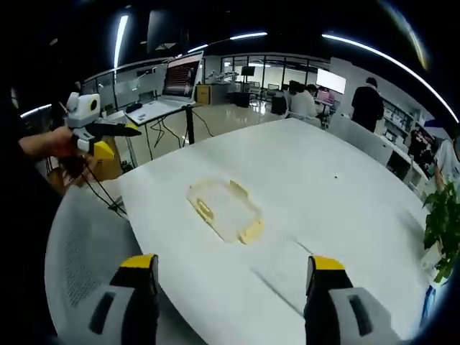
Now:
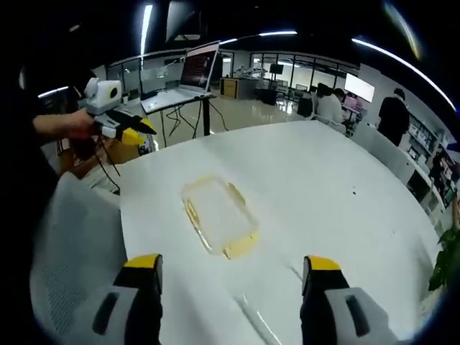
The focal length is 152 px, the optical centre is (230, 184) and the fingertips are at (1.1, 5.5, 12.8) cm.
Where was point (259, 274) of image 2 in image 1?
[272, 251]
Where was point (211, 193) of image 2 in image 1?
[215, 192]
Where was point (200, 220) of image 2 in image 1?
[213, 214]
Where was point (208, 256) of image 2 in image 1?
[224, 244]
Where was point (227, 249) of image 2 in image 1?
[242, 235]
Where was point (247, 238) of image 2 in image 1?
[256, 224]
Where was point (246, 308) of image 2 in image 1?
[265, 277]
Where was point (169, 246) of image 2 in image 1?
[187, 241]
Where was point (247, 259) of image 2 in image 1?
[259, 241]
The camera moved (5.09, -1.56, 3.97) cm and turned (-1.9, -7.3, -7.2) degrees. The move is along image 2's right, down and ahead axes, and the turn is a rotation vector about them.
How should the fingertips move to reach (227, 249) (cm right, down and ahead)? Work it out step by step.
Match in image 1: (242, 235)
Lens distortion: small
With the camera's turn undone = (242, 235) rotated by (1.9, 7.3, 7.2) degrees = (255, 233)
Parallax in x = 255 - 227 = 28 px
Pixels from centre = 255 - 230 = 25 px
Depth = (focal length × move right - pixels from centre × move ahead) / parallax = (152 × 5.09 - 25 × 3.97) / 28 = (773.68 - 99.25) / 28 = 674.43 / 28 = 24.1 cm
Right of the camera ≈ -0.6 cm
Down from the camera ≈ 11.0 cm
Offset = (right, down, depth) - fingertips = (-0.6, 11.0, 24.1) - (1.1, 5.5, 12.8) = (-1.7, 5.5, 11.3) cm
Between the fingers? no
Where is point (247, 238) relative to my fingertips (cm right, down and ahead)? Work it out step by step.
Match in image 1: (256, 224)
Lens distortion: small
With the camera's turn undone = (256, 224) rotated by (1.9, 7.3, 7.2) degrees = (271, 224)
Parallax in x = 271 - 247 = 24 px
Pixels from centre = 271 - 230 = 41 px
Depth = (focal length × move right - pixels from centre × move ahead) / parallax = (152 × 5.09 - 41 × 3.97) / 24 = (773.68 - 162.77) / 24 = 610.91 / 24 = 25.5 cm
Right of the camera ≈ 3.0 cm
Down from the camera ≈ 9.5 cm
Offset = (right, down, depth) - fingertips = (3.0, 9.5, 25.5) - (1.1, 5.5, 12.8) = (1.9, 4.0, 12.7) cm
Between the fingers? no
